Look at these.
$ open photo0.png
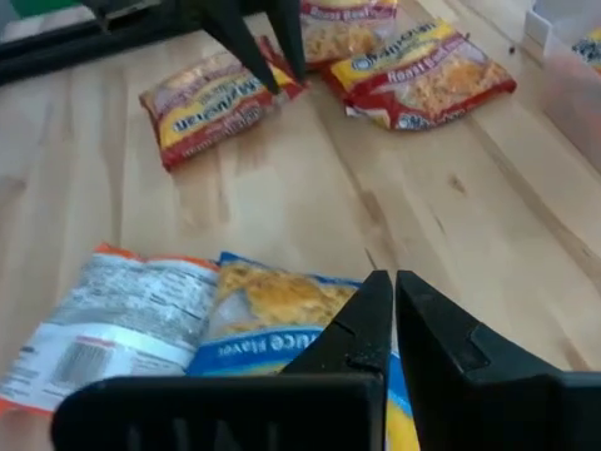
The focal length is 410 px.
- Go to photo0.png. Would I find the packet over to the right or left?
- Right
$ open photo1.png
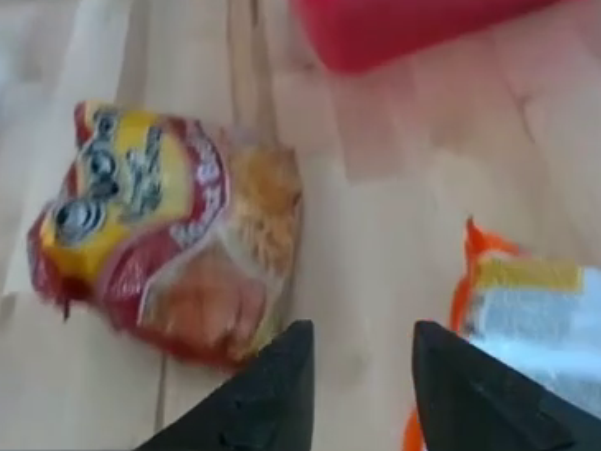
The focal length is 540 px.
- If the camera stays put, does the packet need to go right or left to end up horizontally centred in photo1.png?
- Right
